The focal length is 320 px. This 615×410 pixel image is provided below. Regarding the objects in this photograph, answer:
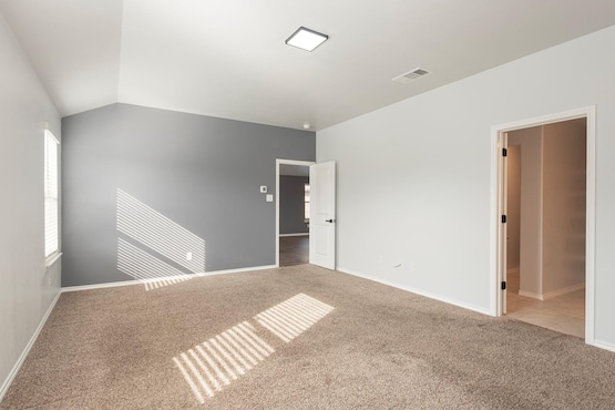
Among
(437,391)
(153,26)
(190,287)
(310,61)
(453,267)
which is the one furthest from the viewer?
(190,287)

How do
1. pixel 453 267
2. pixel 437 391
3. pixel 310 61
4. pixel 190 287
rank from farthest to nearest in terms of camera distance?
pixel 190 287 > pixel 453 267 > pixel 310 61 > pixel 437 391

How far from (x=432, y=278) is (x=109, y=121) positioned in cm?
515

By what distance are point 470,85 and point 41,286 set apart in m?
5.14

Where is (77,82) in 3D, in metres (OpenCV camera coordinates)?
(-2.58, -1.37, 3.53)

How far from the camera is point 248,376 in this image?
226 cm

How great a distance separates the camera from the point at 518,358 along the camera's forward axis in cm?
254

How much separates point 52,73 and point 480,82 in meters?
4.58

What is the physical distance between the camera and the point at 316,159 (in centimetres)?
660

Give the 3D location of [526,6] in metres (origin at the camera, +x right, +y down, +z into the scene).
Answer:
(1.66, -1.51, 2.43)

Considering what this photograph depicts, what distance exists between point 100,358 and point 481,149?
168 inches

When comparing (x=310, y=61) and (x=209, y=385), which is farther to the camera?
(x=310, y=61)

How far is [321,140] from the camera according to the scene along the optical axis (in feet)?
21.1

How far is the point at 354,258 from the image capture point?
5.57 meters

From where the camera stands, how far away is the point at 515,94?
3.33m

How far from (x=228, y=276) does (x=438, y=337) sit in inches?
138

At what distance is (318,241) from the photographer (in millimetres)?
6307

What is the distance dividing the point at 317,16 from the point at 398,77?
62.3 inches

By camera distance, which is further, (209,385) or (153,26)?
(153,26)

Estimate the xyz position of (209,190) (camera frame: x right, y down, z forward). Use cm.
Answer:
(-169, -26, 547)

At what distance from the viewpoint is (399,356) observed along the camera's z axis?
2.56 meters

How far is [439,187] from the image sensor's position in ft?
13.5

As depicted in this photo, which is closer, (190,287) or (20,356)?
(20,356)
